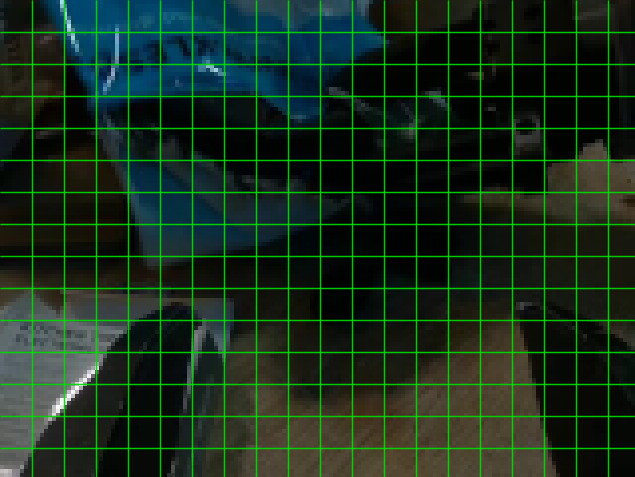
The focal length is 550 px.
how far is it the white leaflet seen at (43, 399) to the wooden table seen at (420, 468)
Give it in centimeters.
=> 10.9 centimetres
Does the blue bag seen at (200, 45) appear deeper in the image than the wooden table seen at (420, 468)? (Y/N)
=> Y
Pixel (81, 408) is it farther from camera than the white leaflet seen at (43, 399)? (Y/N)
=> N
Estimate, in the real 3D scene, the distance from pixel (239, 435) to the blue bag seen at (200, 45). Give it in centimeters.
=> 12.5 centimetres
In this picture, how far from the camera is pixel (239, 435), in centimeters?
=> 16.5 centimetres
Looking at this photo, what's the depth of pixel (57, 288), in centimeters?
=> 21.3 centimetres
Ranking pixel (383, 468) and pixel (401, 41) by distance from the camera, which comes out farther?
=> Pixel (401, 41)
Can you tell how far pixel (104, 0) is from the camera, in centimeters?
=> 17.7 centimetres
